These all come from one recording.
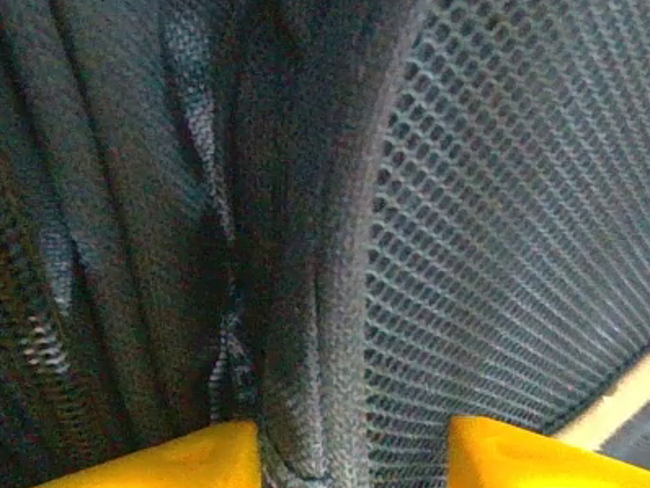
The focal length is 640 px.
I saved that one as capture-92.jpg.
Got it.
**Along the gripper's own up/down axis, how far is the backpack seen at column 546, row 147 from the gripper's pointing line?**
Up: 0.042 meters

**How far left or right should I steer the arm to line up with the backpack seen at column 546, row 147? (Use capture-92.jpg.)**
Right: 0.027 meters

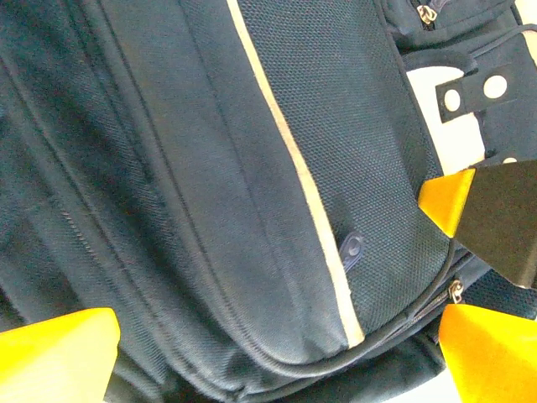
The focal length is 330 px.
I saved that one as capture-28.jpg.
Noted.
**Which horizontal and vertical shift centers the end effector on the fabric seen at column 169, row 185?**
Left: 0.035 meters; up: 0.028 meters

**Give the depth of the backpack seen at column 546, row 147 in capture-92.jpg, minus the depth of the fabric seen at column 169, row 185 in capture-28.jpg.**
-0.023 meters

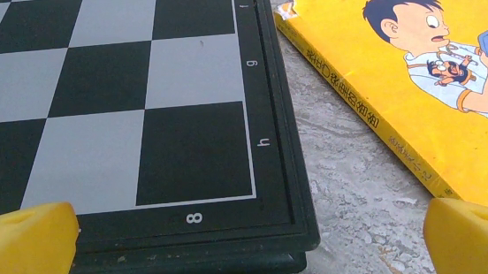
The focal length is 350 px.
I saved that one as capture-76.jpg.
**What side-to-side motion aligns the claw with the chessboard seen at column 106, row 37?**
Left: 0.064 meters

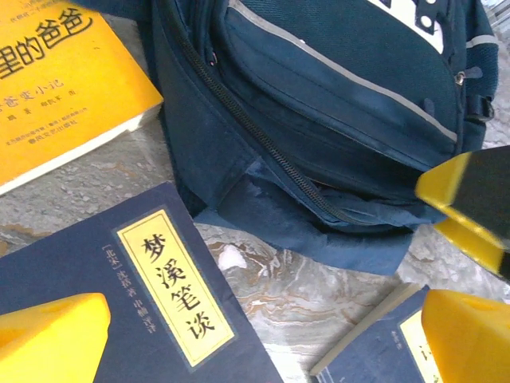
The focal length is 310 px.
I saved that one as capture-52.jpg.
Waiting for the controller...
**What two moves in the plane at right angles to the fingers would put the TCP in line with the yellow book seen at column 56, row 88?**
Left: 0.121 meters; up: 0.046 meters

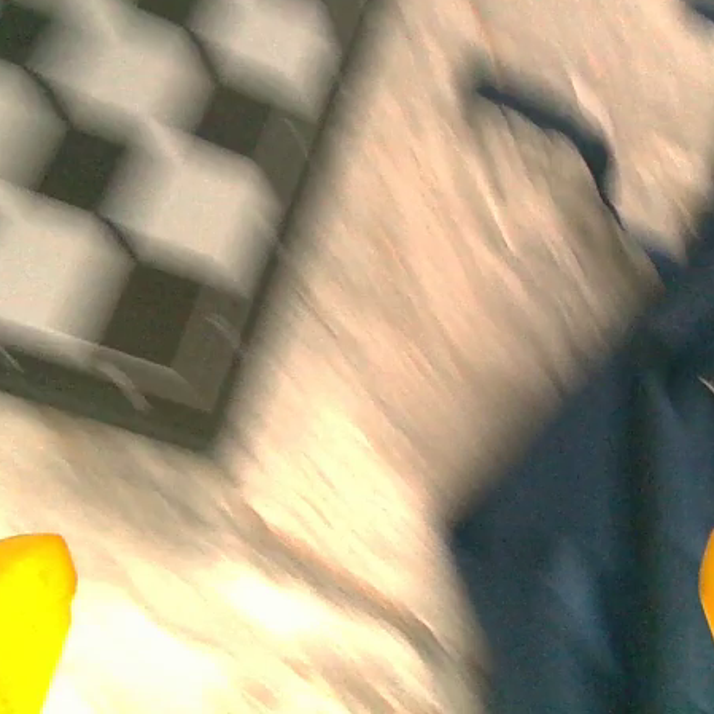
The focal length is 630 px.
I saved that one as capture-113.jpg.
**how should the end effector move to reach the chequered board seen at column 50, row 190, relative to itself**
Left: 0.105 meters; up: 0.025 meters; forward: 0.129 meters

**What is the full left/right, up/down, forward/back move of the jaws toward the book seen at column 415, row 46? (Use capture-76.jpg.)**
Right: 0.093 meters; up: 0.011 meters; forward: 0.110 meters

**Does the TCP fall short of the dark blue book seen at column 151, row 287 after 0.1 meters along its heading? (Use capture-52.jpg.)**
No

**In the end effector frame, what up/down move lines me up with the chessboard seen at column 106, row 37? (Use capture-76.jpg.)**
Up: 0.023 meters

